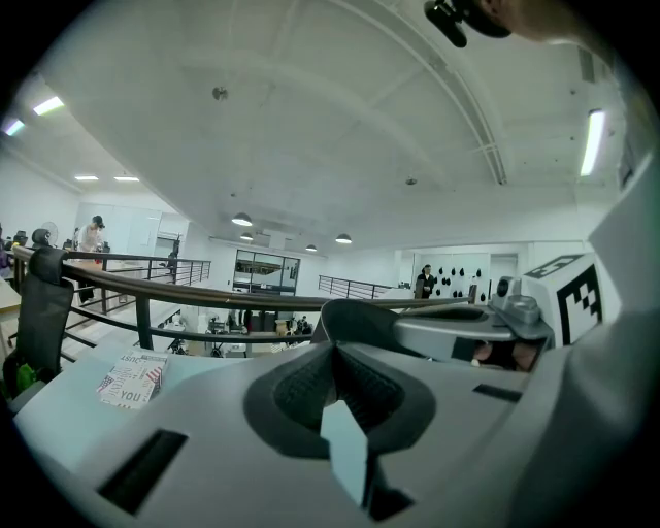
Q1. Given the spot at pixel (235, 268) and the spot at pixel (204, 187), return the one closer to the camera. Reply in plain English.
A1. The closer one is the spot at pixel (204, 187).

Q2. Depth reading at the spot at pixel (211, 180)? Reply in plain English.
A2. The depth is 311 cm.

Q3. Along the optical axis, what's the offset from the spot at pixel (403, 144) to the spot at pixel (360, 218)? Reply in plain English.
A3. Around 310 cm deeper.

Q4. What depth would a depth sensor at the camera report for the spot at pixel (446, 194)? Reply in plain English.
A4. That's 302 cm.

Q5. Compute the depth of the spot at pixel (447, 273) in camera coordinates. Reply in plain English.
A5. Close to 441 cm.

Q6. Say how far the spot at pixel (211, 180) is from the spot at pixel (204, 187). Reply in plain English.
A6. Roughly 36 cm.

